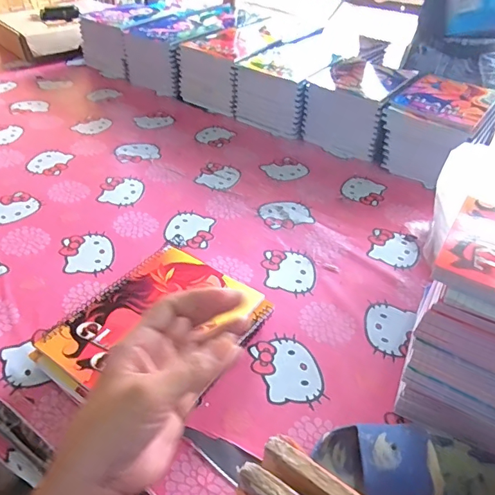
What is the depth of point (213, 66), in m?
0.964
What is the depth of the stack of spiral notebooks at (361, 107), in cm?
90.4
